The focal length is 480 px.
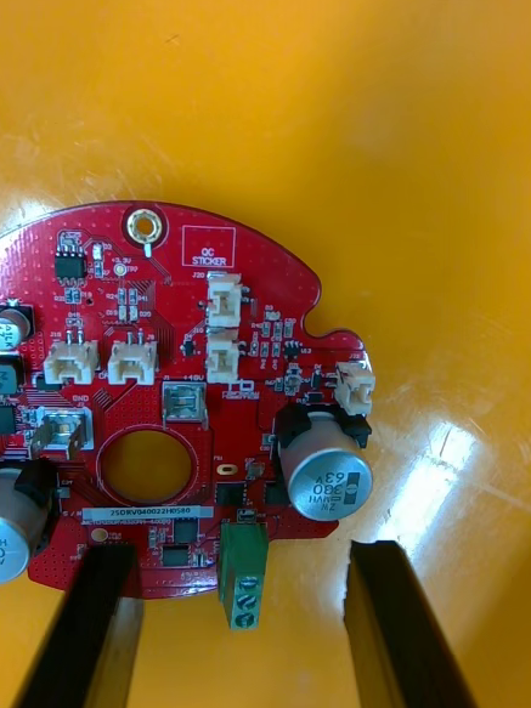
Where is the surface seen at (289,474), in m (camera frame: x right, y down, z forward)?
(0.004, 0.022, 0.090)

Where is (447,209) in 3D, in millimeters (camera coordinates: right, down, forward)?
(40, -32, 105)

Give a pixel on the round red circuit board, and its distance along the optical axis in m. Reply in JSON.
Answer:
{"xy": [161, 357], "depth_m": 0.092}

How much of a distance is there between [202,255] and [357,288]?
3.7 cm

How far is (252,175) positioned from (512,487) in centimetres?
9.9

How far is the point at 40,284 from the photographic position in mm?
84

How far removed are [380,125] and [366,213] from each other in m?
0.02

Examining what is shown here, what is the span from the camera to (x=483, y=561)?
0.13m

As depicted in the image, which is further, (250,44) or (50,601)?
(50,601)

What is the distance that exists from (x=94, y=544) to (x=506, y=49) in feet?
0.45

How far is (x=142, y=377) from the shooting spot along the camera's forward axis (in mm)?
87

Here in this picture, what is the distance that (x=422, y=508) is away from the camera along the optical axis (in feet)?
0.40

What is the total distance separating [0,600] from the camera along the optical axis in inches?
4.36

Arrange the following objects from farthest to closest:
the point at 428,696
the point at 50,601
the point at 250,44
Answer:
the point at 50,601 > the point at 250,44 > the point at 428,696

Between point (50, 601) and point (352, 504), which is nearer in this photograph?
point (352, 504)

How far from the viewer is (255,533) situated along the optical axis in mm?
107

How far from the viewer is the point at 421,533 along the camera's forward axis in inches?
4.83

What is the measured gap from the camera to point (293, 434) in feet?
0.31
